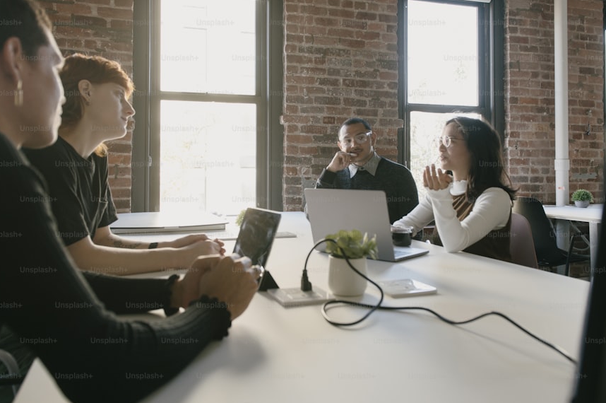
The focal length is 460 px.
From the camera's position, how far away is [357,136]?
3.22m

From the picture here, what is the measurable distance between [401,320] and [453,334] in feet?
0.40

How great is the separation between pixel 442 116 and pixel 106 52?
292 centimetres

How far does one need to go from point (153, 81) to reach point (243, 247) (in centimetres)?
275

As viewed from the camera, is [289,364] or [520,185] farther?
[520,185]

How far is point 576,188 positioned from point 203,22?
3741 millimetres

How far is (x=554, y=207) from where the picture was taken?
13.5 feet

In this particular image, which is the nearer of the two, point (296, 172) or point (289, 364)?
point (289, 364)

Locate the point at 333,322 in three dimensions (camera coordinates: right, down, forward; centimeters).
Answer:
(6, 26, 99)

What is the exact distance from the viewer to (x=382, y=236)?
65.8 inches

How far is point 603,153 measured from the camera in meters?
4.59

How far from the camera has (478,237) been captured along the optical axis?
2033mm

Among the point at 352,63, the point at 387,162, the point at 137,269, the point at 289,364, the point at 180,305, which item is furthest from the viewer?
the point at 352,63

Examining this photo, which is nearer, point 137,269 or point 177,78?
point 137,269

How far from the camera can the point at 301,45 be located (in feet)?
12.5

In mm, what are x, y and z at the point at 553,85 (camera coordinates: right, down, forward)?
(2373, -1100, 4485)

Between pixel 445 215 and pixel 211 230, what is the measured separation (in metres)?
1.20

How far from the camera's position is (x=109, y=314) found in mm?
682

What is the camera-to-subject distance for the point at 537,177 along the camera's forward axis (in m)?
4.44

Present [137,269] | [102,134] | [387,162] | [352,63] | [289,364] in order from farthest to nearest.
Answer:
[352,63]
[387,162]
[102,134]
[137,269]
[289,364]

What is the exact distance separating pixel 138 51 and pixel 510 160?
3.40 metres

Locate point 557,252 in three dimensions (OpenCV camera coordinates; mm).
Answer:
(1785, 361, 3292)

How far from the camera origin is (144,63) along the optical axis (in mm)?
3585
